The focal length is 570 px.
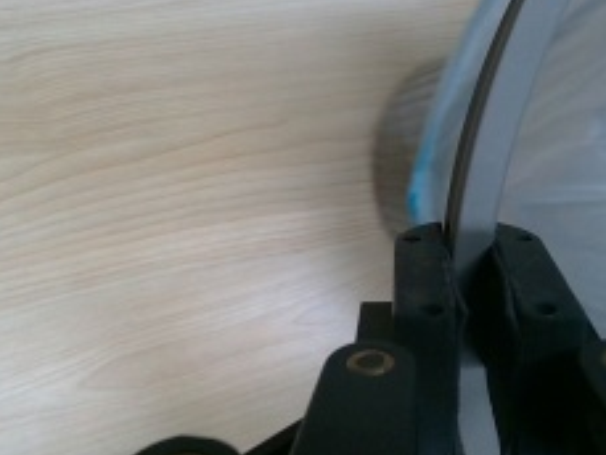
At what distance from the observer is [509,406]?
0.08 m

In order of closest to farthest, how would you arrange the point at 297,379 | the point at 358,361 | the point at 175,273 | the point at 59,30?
1. the point at 358,361
2. the point at 59,30
3. the point at 175,273
4. the point at 297,379

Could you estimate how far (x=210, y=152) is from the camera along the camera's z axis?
361 millimetres

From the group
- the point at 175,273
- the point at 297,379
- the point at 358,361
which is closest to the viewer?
the point at 358,361

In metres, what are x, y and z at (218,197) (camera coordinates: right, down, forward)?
(-0.050, -0.018, 0.365)

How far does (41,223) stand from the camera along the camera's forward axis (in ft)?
1.11

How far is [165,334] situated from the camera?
364 mm

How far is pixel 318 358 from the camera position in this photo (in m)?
0.40

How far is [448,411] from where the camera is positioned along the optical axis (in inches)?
3.05

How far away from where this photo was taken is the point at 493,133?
0.313ft

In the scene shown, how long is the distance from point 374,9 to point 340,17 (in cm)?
2.5

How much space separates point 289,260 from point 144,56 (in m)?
0.15

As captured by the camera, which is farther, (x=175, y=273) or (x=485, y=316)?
(x=175, y=273)

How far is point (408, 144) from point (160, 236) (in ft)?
0.57

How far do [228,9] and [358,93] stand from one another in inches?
3.71

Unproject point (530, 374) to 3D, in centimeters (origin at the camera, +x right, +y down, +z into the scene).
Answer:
(3.1, 2.0, 7.4)

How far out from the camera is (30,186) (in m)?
0.34

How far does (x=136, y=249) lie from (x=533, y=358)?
30.8cm

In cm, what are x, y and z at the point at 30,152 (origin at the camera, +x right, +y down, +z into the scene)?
(-14.1, -4.0, 33.3)

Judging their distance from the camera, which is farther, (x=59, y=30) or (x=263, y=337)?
(x=263, y=337)

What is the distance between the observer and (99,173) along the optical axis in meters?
0.34

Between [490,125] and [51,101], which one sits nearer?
[490,125]
